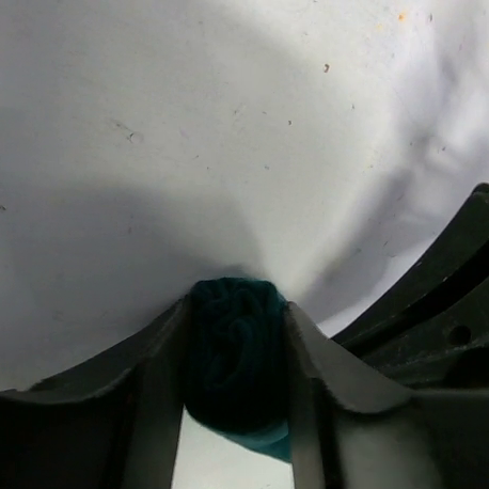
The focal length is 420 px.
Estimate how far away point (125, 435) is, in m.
0.073
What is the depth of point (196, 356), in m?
0.137
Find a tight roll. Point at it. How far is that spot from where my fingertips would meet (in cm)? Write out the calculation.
Where the fingertips would meet: at (235, 308), depth: about 14.9 cm
Tight roll: at (233, 331), depth: about 13.6 cm
Ahead = object depth - fingertip depth = 13.6 - 14.9 = -1.3 cm
Right of the fingertips: about 0.0 cm
Down from the fingertips: about 0.6 cm
Straight-line distance = sqrt(ahead^2 + right^2 + down^2) = sqrt((-1.3)^2 + 0.0^2 + 0.6^2) = 1.4 cm
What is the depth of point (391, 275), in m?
0.268
